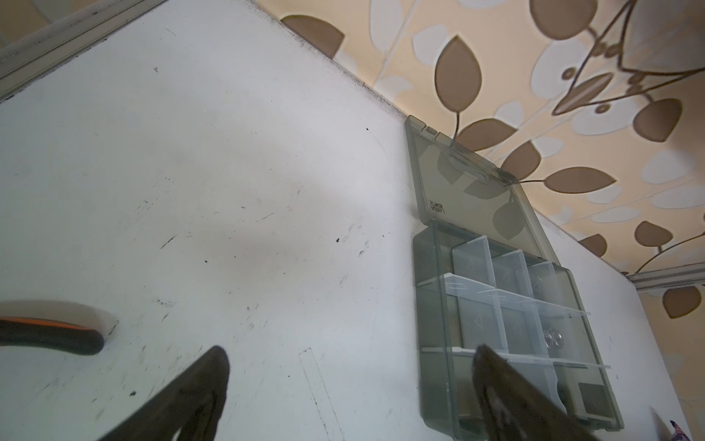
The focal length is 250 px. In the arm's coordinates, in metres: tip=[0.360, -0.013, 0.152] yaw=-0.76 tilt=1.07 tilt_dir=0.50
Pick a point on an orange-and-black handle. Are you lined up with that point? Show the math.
Orange-and-black handle: at (82, 336)
Going straight down, the gripper lands at: (268, 365)
Gap right in the image ≈ -0.117 m
Gap up in the image ≈ 0.014 m
Image right, in the arm's axes = (cos(yaw), sin(yaw)) = (cos(-0.76), sin(-0.76)) = (0.725, -0.689)
Image up, in the arm's axes = (-sin(yaw), cos(yaw)) = (0.689, 0.725)
Move = gap right * image right + gap up * image up = -0.117 * (0.725, -0.689) + 0.014 * (0.689, 0.725) = (-0.075, 0.091) m
Goal = tip + move = (0.360, -0.013) + (-0.075, 0.091) = (0.285, 0.078) m
Distance to move = sqrt((-0.075)^2 + 0.091^2) = 0.118 m
Lined up (within 0.02 m)? 0.118 >= 0.02, so no
